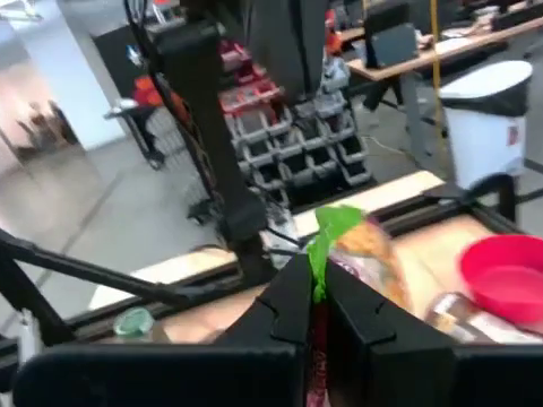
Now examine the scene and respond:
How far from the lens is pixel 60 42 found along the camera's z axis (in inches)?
173.31

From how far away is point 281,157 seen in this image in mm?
2186

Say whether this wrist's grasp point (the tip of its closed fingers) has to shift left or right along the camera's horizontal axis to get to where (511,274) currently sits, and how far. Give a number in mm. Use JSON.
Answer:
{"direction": "right", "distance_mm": 296}

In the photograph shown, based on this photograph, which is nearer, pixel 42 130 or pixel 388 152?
pixel 388 152

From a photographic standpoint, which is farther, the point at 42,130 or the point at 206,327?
the point at 42,130

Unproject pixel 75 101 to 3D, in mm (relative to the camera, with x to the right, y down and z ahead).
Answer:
(-2513, -1311, 4658)

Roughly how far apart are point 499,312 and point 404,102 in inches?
91.01

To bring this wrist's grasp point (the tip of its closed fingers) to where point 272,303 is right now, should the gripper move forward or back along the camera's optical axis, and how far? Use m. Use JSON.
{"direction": "back", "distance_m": 0.038}

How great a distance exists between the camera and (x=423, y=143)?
2584 mm

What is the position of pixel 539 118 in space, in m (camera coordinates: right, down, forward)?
(1.952, -0.623, 2.639)

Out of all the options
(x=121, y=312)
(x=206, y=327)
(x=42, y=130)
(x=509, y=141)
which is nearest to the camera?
(x=206, y=327)

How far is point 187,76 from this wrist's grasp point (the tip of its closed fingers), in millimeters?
364

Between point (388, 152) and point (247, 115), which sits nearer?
point (247, 115)

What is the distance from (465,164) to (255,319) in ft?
7.414

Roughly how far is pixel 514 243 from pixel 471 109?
1613 millimetres

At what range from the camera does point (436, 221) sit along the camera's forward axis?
605 mm

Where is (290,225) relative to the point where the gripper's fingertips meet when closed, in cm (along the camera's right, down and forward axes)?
(2.5, 2.4, 60.1)

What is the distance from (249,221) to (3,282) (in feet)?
1.268

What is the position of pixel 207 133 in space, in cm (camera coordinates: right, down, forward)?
(-8.1, -8.9, 46.7)

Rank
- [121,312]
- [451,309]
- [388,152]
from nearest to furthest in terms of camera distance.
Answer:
[451,309], [121,312], [388,152]

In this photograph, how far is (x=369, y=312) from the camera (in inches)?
2.66

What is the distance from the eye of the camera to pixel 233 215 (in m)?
0.538

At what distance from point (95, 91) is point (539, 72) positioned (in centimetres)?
488.0

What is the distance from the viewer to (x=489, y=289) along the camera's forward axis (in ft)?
1.491

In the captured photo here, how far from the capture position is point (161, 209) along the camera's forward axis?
3.267m

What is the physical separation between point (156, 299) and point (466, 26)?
2491mm

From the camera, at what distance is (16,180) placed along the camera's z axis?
479.5cm
